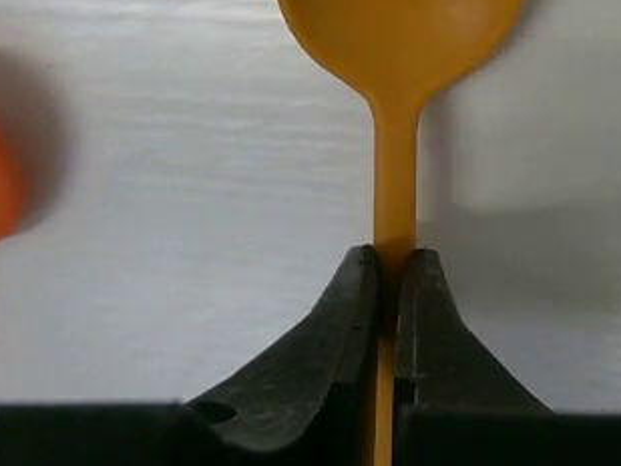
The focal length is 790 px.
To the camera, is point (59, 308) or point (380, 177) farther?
point (59, 308)

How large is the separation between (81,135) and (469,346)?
11.0 centimetres

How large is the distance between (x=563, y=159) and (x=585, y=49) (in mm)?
21

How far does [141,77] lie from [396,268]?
0.07 metres

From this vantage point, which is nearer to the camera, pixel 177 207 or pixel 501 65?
pixel 501 65

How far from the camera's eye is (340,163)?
15.7 centimetres

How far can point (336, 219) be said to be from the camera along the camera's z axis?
6.37 inches

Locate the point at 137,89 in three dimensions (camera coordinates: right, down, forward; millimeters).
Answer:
(-35, -30, 167)

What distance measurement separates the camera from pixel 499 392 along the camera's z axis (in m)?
0.08

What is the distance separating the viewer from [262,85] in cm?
15.7

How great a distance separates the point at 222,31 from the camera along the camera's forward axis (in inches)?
6.14

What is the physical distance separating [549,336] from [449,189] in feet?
0.12

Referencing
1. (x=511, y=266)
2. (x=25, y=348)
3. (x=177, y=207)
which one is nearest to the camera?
(x=511, y=266)

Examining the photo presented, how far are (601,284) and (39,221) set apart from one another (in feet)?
0.40

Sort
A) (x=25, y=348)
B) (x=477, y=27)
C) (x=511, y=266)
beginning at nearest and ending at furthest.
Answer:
(x=477, y=27), (x=511, y=266), (x=25, y=348)

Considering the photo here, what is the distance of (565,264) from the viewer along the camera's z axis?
149 millimetres

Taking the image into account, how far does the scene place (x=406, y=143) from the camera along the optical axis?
0.443 feet

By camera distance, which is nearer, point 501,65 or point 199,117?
point 501,65

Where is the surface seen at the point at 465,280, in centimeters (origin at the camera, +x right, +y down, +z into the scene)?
(3.1, 0.9, 15.7)

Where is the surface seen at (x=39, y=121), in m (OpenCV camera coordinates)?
(-0.057, -0.024, 0.177)

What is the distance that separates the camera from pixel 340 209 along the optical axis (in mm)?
161

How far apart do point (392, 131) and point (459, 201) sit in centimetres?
2.6

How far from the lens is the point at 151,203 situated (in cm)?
17.5
